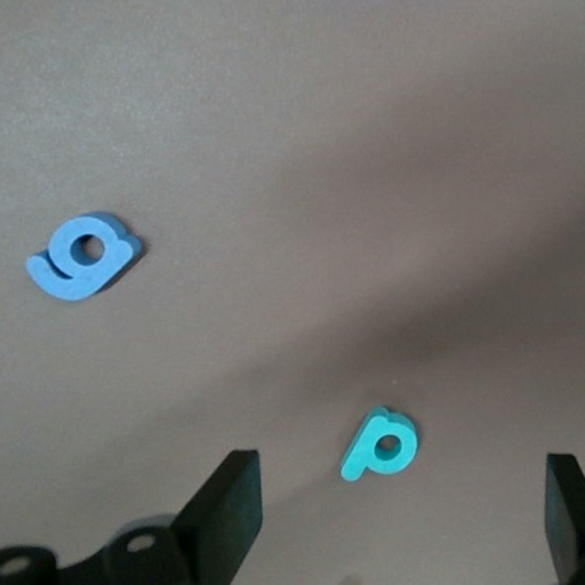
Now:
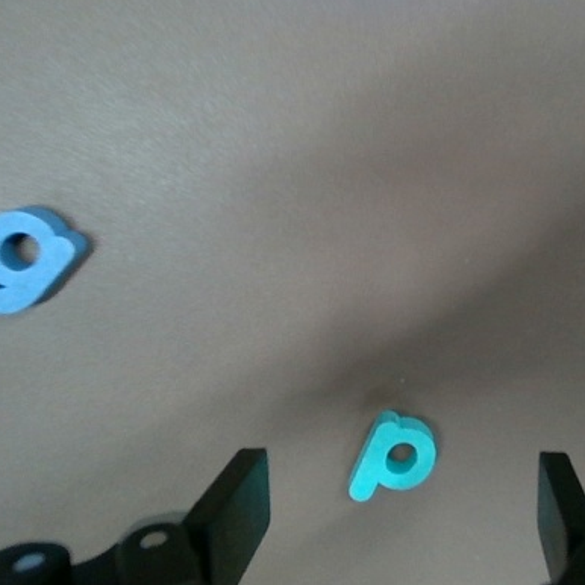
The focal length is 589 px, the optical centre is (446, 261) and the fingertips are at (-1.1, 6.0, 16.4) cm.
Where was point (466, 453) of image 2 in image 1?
[445, 444]
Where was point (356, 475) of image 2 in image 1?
[348, 459]
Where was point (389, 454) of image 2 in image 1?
[377, 443]
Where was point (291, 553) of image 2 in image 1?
[288, 521]
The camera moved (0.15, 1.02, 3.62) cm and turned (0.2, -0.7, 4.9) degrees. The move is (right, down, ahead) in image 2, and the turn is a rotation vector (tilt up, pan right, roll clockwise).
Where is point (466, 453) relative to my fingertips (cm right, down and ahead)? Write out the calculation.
Same point in image 1: (445, 444)
Lens distortion: small
Without the rotation = (445, 444) rotated by (-0.2, 0.7, -4.9) degrees = (468, 445)
Shift in y = 445 - 453 = -8 px, too small to triangulate
Estimated depth: about 21.5 cm
Right of the camera = (x - centre x) * depth / focal length = (466 - 446) * 21.5 / 589 = 0.7 cm
Down from the camera = (y - centre y) * depth / focal length = (453 - 261) * 21.5 / 589 = 7.0 cm
From the fingertips = (right, down, depth) - fingertips = (0.7, 7.0, 21.5) - (-1.1, 6.0, 16.4) = (1.8, 1.0, 5.1) cm
Between the fingers? no
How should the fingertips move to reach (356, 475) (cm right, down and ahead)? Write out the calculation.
Same point in image 1: (348, 459)
Lens distortion: small
Without the rotation = (348, 459) rotated by (-0.2, 0.7, -4.9) degrees = (373, 468)
Shift in x = 373 - 356 = 17 px
Pixels from centre = 373 - 446 = -73 px
Depth = (focal length * move right - pixels from centre * move ahead) / shift = (589 * 0.15 - (-73) * 3.62) / 17 = (88.35 - (-264.26)) / 17 = 352.61 / 17 = 20.7 cm
Right of the camera = (x - centre x) * depth / focal length = (356 - 446) * 20.7 / 589 = -3.2 cm
Down from the camera = (y - centre y) * depth / focal length = (475 - 261) * 20.7 / 589 = 7.5 cm
From the fingertips = (right, down, depth) - fingertips = (-3.2, 7.5, 20.7) - (-1.1, 6.0, 16.4) = (-2.1, 1.5, 4.3) cm
Between the fingers? no
